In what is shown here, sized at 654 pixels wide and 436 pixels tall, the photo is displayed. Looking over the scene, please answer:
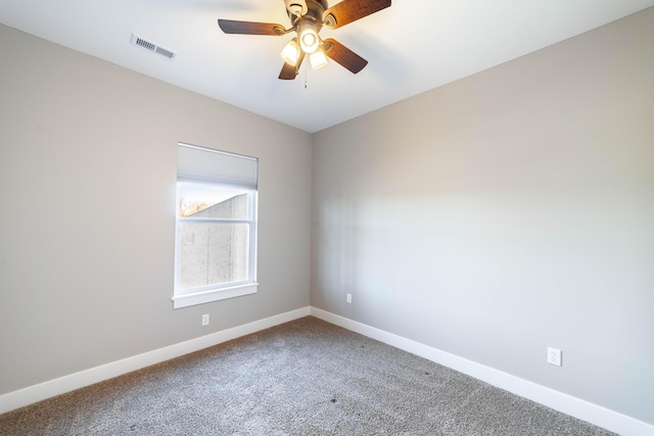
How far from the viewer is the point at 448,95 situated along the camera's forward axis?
257cm

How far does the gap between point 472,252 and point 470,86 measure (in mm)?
1503

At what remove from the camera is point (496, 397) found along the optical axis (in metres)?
2.07

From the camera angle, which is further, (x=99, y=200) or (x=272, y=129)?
(x=272, y=129)

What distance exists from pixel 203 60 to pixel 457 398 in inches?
133

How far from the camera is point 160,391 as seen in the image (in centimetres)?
210

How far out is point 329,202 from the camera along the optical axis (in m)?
3.66

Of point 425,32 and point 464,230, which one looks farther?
point 464,230

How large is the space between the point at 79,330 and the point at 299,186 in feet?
8.75

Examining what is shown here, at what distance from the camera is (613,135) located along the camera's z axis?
5.90 feet

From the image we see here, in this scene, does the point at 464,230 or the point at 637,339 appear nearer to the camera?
the point at 637,339

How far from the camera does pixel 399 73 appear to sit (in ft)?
7.91

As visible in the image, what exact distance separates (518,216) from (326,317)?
254cm

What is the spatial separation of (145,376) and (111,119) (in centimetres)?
222

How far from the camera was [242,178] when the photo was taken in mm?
3217

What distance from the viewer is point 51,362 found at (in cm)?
203

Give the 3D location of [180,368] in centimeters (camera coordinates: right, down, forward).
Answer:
(-133, 137, 245)

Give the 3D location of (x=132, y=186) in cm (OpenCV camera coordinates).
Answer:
(-174, -28, 241)

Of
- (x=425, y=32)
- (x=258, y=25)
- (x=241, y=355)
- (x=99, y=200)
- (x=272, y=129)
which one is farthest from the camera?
(x=272, y=129)

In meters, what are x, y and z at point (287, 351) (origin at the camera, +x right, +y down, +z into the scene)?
(-0.40, 1.38, 2.77)

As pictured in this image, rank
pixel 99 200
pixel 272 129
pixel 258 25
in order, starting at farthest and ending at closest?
pixel 272 129, pixel 99 200, pixel 258 25

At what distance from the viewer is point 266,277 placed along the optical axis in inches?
134

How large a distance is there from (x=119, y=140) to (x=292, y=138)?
1962 millimetres
